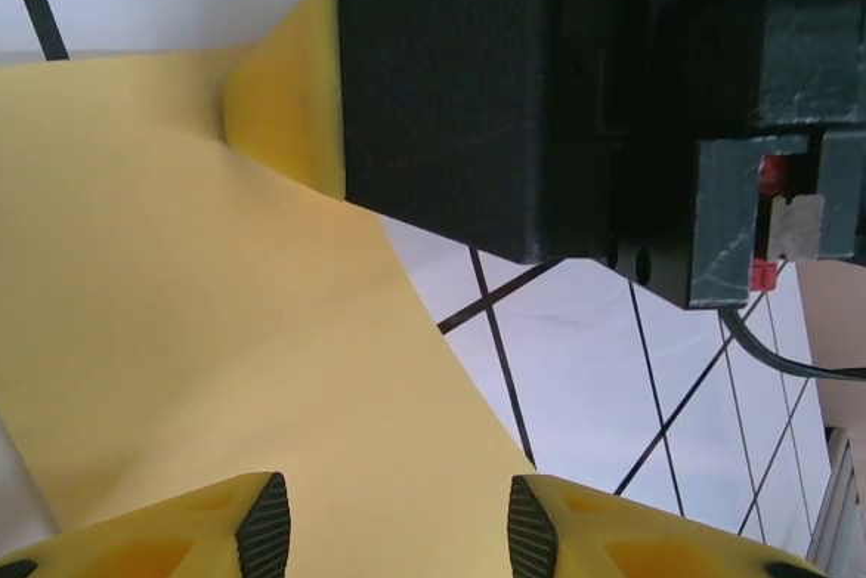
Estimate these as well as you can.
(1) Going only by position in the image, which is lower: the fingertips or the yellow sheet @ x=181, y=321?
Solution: The fingertips.
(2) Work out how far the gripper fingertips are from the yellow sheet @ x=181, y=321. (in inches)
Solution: 2.2 inches.
